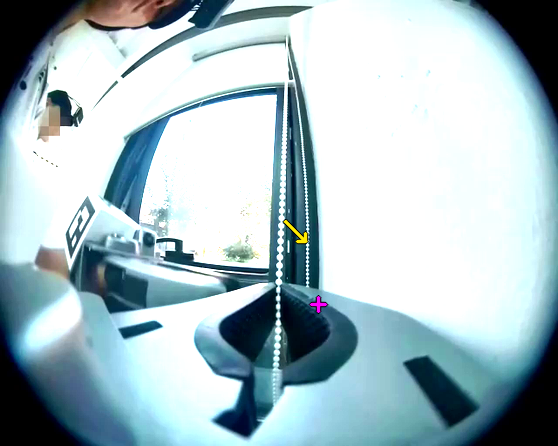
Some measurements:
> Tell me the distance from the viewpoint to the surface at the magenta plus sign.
Seen from the camera, the surface at the magenta plus sign lies at a depth of 0.056m.
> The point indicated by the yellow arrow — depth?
Judging by eye, the point indicated by the yellow arrow is 0.197m from the camera.
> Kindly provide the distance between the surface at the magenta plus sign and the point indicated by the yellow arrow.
The point indicated by the yellow arrow lies at a distance from the surface at the magenta plus sign of about 0.143m.
